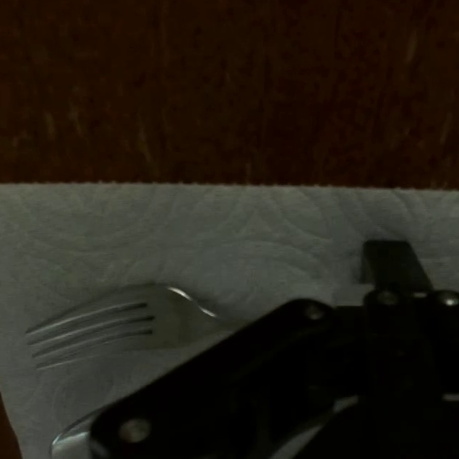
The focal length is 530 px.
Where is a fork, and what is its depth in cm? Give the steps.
Position in the image: (148, 316)
Opposite edges: (26, 337), (204, 307)
Size in the image = √((204 − 26)² + (337 − 307)²) = 181 px
Real size ≈ 6.4 cm
Distance from the camera = focal length × real size / size in the image = 530 × 6.4 / 181 = 18.7 cm
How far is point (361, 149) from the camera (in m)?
0.15
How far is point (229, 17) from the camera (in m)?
0.14
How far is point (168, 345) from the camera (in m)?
0.18
